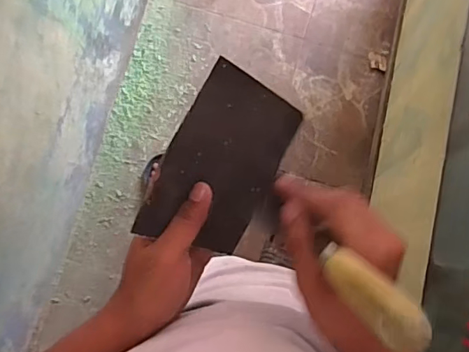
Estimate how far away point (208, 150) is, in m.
0.388
